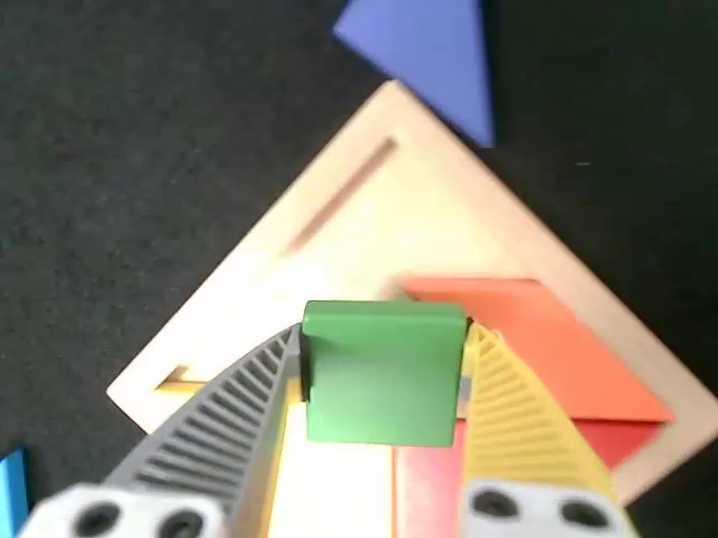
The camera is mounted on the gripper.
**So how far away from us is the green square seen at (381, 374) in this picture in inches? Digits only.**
4.6

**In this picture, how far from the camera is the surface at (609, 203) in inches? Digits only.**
5.0

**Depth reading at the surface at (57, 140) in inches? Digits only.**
5.6

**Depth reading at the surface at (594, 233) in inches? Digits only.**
5.1

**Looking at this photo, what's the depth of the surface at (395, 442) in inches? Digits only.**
4.9

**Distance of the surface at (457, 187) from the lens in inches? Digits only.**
5.1

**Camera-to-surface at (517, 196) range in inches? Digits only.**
5.1

